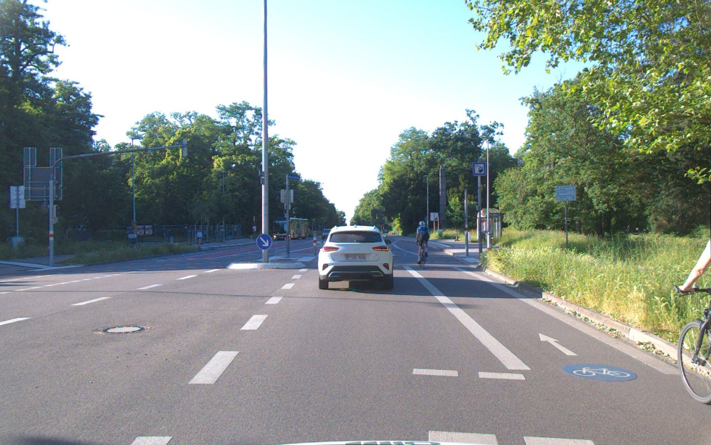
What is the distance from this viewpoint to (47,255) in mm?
37207

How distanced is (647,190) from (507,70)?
244ft

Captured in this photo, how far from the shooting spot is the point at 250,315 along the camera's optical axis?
9979 mm

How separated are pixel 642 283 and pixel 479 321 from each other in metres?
2.57

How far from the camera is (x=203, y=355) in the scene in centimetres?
688

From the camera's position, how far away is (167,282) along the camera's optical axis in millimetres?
16436

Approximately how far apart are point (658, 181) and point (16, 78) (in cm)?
6056

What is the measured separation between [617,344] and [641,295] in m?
1.41

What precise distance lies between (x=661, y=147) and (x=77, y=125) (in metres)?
54.3

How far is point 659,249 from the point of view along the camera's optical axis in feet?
71.7

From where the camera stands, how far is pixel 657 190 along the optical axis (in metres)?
75.1

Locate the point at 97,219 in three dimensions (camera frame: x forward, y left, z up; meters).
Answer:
(48.32, 21.29, -0.02)

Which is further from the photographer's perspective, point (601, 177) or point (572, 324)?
point (601, 177)

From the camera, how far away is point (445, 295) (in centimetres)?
1296

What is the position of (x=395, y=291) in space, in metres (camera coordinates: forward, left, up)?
(13.75, -0.78, -1.58)

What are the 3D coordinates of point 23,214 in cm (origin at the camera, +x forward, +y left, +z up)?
(3783, 2138, 24)

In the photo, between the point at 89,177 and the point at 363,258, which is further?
the point at 89,177

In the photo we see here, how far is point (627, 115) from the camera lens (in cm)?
955

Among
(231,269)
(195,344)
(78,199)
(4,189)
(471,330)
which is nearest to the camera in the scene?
(195,344)

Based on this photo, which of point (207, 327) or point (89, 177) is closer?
point (207, 327)

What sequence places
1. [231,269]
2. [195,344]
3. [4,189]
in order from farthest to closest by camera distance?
[4,189], [231,269], [195,344]

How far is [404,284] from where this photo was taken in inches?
597

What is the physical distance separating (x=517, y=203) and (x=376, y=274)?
195ft
